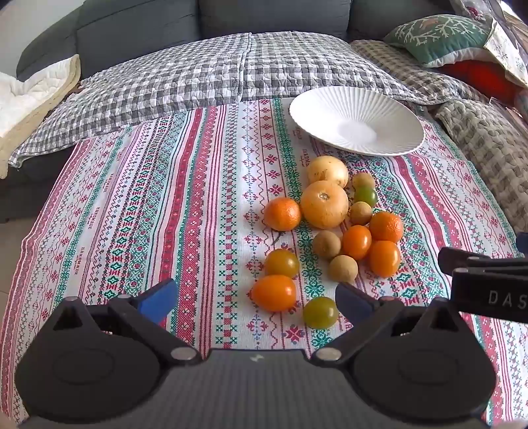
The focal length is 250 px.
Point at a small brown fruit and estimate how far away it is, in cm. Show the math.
Position in the image: (325, 243)
Opposite edges: (314, 237), (339, 253)
Apparent span = √((339 − 314)² + (253 − 237)²) = 30 px
Actual span ≈ 2.8 cm
Depth = focal length × actual span / apparent span = 250 × 2.8 / 30 = 23.3 cm
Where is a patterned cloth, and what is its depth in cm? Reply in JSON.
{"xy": [151, 201], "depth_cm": 30.6}
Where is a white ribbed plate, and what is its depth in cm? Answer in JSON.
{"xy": [352, 119], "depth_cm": 36.6}
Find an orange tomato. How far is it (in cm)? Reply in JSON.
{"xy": [356, 240], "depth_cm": 22.0}
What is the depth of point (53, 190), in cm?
36.7
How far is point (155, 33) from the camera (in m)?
0.674
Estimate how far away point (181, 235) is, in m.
0.265
